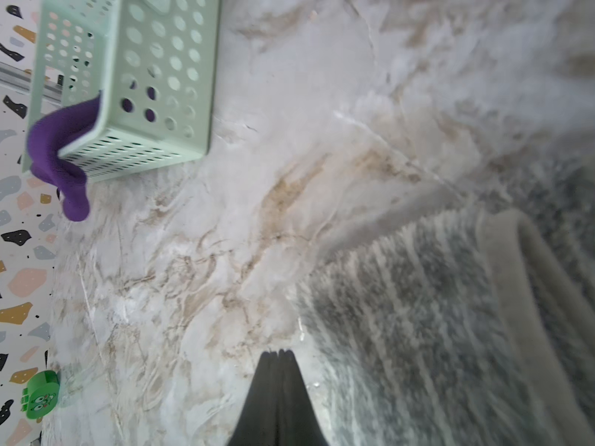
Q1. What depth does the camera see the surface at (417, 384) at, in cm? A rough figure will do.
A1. 10 cm, roughly.

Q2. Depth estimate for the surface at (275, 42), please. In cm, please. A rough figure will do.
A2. The depth is 18 cm.

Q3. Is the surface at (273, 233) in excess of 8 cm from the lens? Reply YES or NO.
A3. YES

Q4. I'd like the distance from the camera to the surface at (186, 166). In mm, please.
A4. That's 229 mm.

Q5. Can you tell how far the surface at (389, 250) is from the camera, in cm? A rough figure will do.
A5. Roughly 10 cm from the viewpoint.

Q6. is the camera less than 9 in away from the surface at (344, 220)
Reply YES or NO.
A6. YES

